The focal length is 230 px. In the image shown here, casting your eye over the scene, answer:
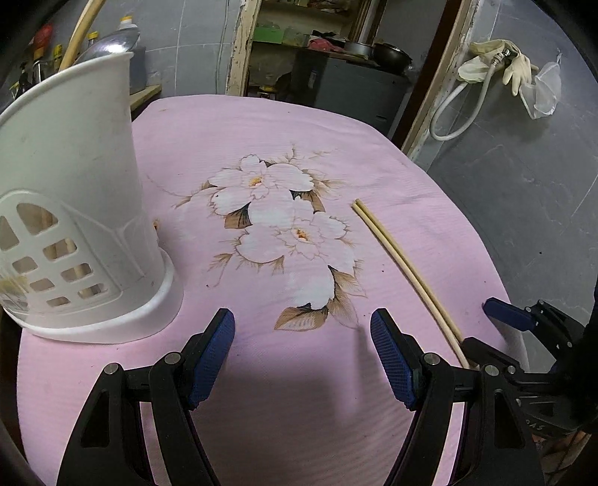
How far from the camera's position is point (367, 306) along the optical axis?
0.148m

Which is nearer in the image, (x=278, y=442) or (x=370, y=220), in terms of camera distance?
(x=278, y=442)

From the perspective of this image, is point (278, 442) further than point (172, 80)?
No

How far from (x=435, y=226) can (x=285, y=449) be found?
0.810 ft

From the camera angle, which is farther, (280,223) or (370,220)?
(370,220)

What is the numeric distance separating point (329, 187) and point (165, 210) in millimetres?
158

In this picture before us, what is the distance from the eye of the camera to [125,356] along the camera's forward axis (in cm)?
9.0

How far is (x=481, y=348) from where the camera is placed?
0.119m

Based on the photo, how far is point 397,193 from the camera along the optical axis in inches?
9.79

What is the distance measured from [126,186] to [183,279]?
0.081m

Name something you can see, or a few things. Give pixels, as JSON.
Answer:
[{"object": "white holder", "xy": [75, 194]}]

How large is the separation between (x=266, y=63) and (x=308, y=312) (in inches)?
77.51

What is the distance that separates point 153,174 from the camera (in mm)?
185

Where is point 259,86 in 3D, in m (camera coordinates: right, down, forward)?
(-0.311, -1.275, 1.411)

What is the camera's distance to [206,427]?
8.0cm

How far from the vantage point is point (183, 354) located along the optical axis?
7.5 centimetres

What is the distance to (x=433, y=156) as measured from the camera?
813 mm

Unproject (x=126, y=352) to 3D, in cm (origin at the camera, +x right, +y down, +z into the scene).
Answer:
(-9.7, 5.6, 9.2)
